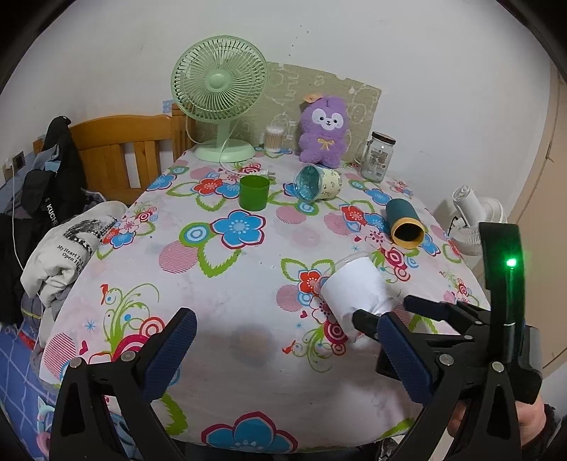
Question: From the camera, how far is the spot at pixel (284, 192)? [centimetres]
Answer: Approximately 44.1 cm

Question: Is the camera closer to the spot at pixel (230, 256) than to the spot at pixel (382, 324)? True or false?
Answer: False

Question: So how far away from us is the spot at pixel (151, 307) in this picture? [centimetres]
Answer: Approximately 20.5 cm

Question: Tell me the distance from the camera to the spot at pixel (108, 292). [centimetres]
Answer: Approximately 20.1 cm

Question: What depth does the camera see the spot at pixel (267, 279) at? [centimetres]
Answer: Approximately 26.8 cm

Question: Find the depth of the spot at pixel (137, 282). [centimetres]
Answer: Approximately 22.4 cm

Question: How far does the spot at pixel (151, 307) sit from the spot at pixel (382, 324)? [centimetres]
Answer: Approximately 22.8 cm

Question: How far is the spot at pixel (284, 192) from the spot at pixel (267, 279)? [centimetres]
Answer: Approximately 23.3 cm

